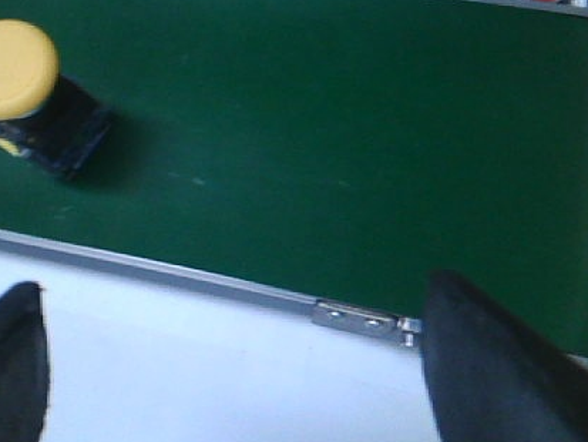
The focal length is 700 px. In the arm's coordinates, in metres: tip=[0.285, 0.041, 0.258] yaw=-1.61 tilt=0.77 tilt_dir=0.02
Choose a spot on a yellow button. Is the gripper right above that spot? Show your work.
Yellow button: at (3, 70)
Spot straight below the gripper: (279, 407)
Error right in the image ~ -0.087 m
Error up in the image ~ 0.102 m
Image right, in the arm's axes = (cos(yaw), sin(yaw)) = (cos(-1.61), sin(-1.61)) = (-0.039, -0.999)
Image up, in the arm's axes = (-sin(yaw), cos(yaw)) = (0.999, -0.039)
Move = error right * image right + error up * image up = -0.087 * (-0.039, -0.999) + 0.102 * (0.999, -0.039) = (0.105, 0.083) m
Goal = tip + move = (0.285, 0.041) + (0.105, 0.083) = (0.390, 0.124) m
Length of the move = sqrt(0.105**2 + 0.083**2) = 0.134 m
Lined up (within 0.02 m)? 0.134 >= 0.02, so no
